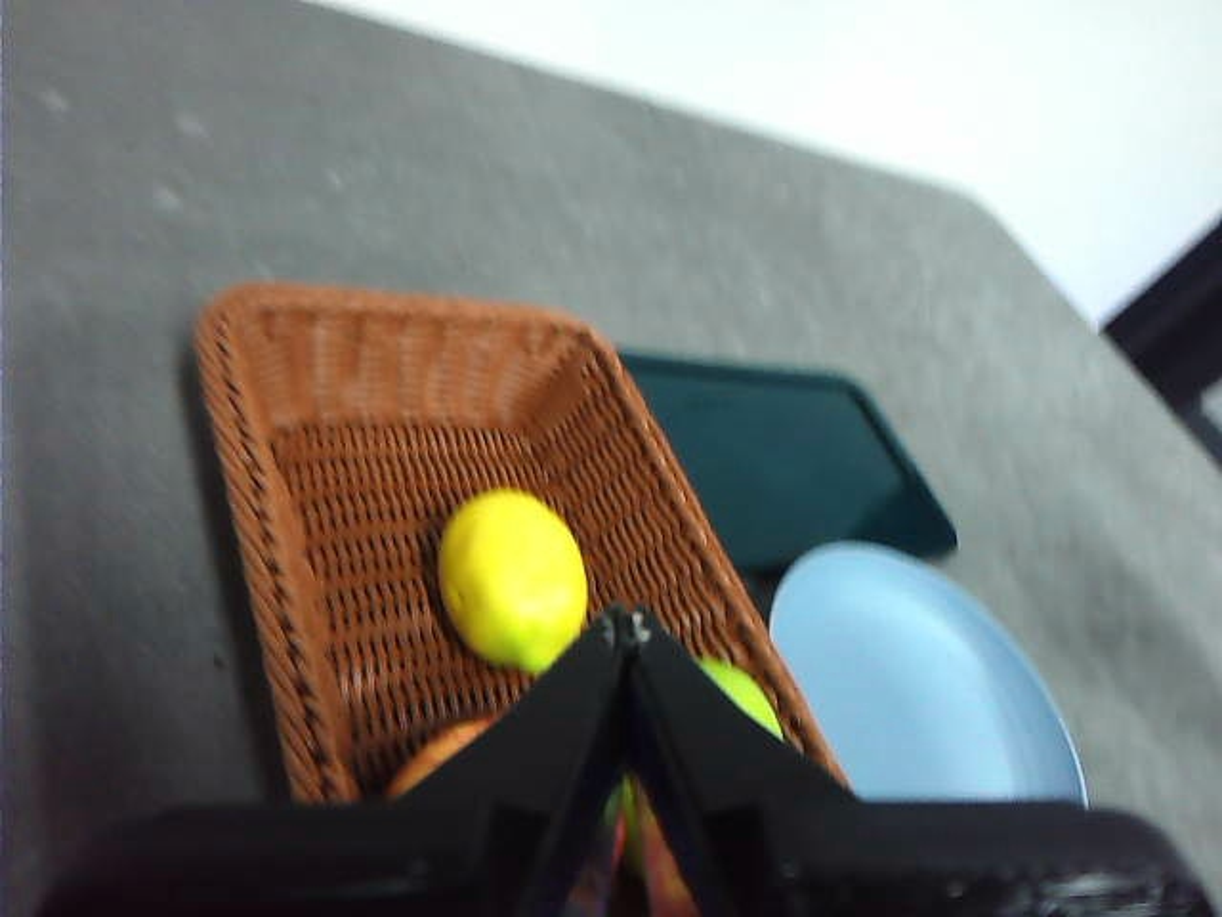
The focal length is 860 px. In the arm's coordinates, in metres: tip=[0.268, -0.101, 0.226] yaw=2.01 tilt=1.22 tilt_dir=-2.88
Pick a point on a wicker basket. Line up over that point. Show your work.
Wicker basket: pixel (289, 440)
Going straight down, the gripper lands: below the image
Offset right in the image ≈ -0.070 m
Offset up in the image ≈ 0.202 m
Image right, in the arm's axes = (cos(yaw), sin(yaw)) = (cos(2.01), sin(2.01)) = (-0.425, 0.905)
Image up, in the arm's axes = (-sin(yaw), cos(yaw)) = (-0.905, -0.425)
Move = offset right · image right + offset up · image up = -0.070 · (-0.425, 0.905) + 0.202 · (-0.905, -0.425) = (-0.153, -0.149) m
New position = tip + move = (0.268, -0.101) + (-0.153, -0.149) = (0.115, -0.250) m
Length of the move = √((-0.153)² + (-0.149)²) = 0.214 m
Lined up to begin with (within 0.02 m)? 0.214 ≥ 0.02, so no
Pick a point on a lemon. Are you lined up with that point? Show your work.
Lemon: pixel (512, 579)
Going straight down, the gripper lands: below the image
Offset right in the image ≈ 0.026 m
Offset up in the image ≈ 0.127 m
Image right, in the arm's axes = (cos(yaw), sin(yaw)) = (cos(2.01), sin(2.01)) = (-0.425, 0.905)
Image up, in the arm's axes = (-sin(yaw), cos(yaw)) = (-0.905, -0.425)
Move = offset right · image right + offset up · image up = 0.026 · (-0.425, 0.905) + 0.127 · (-0.905, -0.425) = (-0.126, -0.030) m
New position = tip + move = (0.268, -0.101) + (-0.126, -0.030) = (0.142, -0.131) m
Length of the move = √((-0.126)² + (-0.030)²) = 0.130 m
Lined up (within 0.02 m)? 0.130 ≥ 0.02, so no
